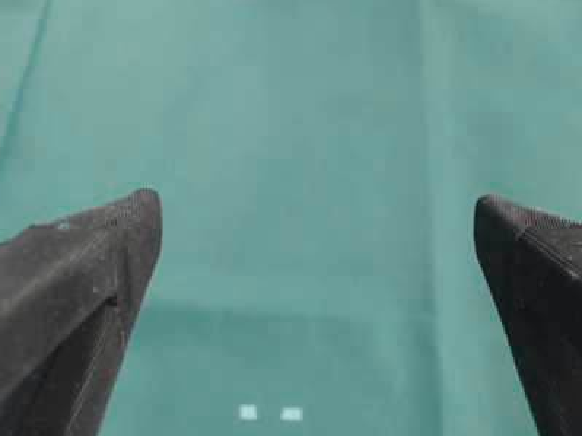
If I'm looking through this camera, how far away is the spot at <550, 45> in cm? Roughly is fine.
Judging by eye, the spot at <550, 45> is 59 centimetres from the camera.

How much distance separates the camera from the spot at <328, 194> in cm? Roughly is fine.
The distance from the camera to the spot at <328, 194> comes out to 51 centimetres.

What's the depth to the spot at <200, 34> in cm? Roughly is fine.
The spot at <200, 34> has a depth from the camera of 57 centimetres.

Need depth of the spot at <26, 72> from the camera. Report lengths in cm. Roughly is fine.
The spot at <26, 72> appears at a camera distance of 54 centimetres.

Depth order question: does the spot at <218, 357> come after the spot at <333, 165> going away from the camera? Write 1 for yes and 0 for no.
0

